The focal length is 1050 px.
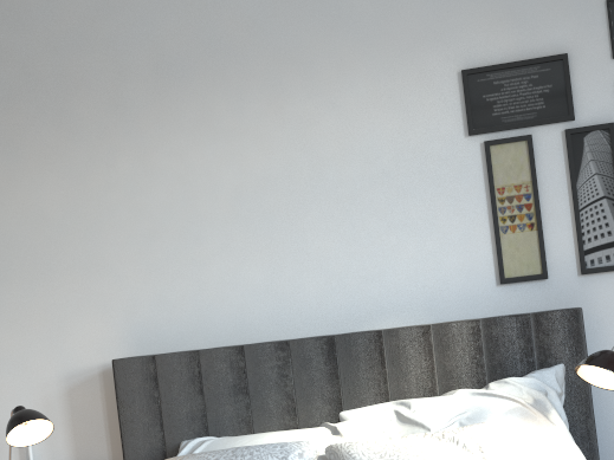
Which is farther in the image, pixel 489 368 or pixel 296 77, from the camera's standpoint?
pixel 296 77

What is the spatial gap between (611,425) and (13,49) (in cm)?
264

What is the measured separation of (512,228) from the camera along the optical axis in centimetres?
365

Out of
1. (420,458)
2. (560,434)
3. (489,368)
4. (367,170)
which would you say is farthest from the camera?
(367,170)

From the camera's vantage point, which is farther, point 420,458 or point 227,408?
point 227,408

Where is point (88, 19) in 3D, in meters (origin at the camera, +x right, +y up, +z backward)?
(-0.83, 0.79, -4.08)

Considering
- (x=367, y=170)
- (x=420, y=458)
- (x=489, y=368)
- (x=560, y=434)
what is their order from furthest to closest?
(x=367, y=170) > (x=489, y=368) > (x=560, y=434) > (x=420, y=458)

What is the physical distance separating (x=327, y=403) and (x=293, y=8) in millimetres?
1436

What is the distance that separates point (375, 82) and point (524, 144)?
22.8 inches

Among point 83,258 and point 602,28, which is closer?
point 602,28

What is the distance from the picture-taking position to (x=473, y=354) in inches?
138

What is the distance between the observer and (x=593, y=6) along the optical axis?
3.64 metres

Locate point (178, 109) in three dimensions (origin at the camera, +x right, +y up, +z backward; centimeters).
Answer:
(-48, 45, -398)

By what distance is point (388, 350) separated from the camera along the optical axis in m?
3.58

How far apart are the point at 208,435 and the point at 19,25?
1.75 metres

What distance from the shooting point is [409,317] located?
3729 mm

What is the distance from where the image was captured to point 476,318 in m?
3.58

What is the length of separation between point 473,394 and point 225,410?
2.97ft

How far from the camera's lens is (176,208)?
3956mm

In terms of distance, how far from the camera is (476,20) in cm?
374

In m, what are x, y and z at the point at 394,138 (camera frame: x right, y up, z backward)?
(0.31, 0.32, -3.78)

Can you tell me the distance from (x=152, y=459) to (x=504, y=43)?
6.35 ft

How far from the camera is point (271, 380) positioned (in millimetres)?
3663
